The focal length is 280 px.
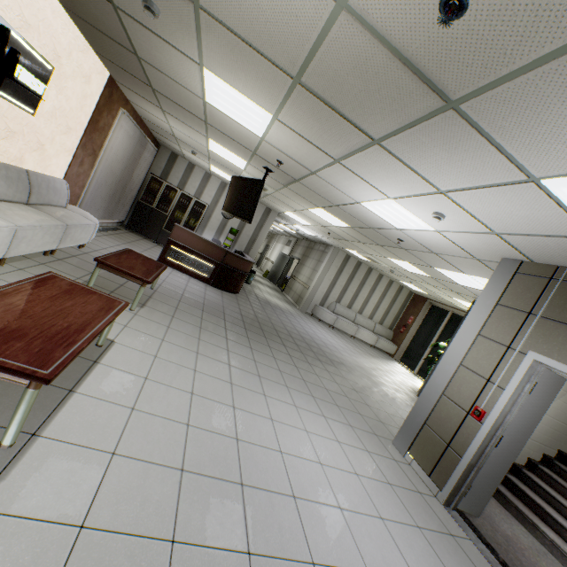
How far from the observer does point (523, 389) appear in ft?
11.1

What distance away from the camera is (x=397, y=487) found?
11.0 ft

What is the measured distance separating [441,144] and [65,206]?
6427mm

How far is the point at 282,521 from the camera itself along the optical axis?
7.06ft

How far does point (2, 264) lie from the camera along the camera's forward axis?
3568 millimetres

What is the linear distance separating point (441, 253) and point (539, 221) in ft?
9.20

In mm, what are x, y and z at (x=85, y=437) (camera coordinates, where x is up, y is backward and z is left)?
(-1081, -1994, 1393)

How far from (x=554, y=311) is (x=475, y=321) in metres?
0.90

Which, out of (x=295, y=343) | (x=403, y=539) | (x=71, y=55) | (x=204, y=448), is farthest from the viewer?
(x=295, y=343)

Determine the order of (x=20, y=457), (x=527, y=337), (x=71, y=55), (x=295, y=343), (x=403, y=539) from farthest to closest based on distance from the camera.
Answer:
(x=295, y=343) > (x=71, y=55) > (x=527, y=337) > (x=403, y=539) > (x=20, y=457)

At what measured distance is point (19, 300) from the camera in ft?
7.07

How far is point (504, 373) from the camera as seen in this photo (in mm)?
3533

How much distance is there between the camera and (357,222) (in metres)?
6.59

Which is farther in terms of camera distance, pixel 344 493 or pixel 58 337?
pixel 344 493

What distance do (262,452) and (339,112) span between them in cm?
344

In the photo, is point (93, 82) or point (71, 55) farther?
point (93, 82)

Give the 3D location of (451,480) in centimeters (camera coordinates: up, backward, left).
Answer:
(-245, -352, -208)

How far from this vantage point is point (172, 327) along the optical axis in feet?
14.5

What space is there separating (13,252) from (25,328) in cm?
249

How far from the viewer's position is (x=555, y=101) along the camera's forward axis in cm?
163

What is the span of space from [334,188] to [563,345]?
3.78 metres

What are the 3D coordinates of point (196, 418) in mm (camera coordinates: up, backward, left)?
(-1307, -2742, 844)

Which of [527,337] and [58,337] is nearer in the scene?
[58,337]
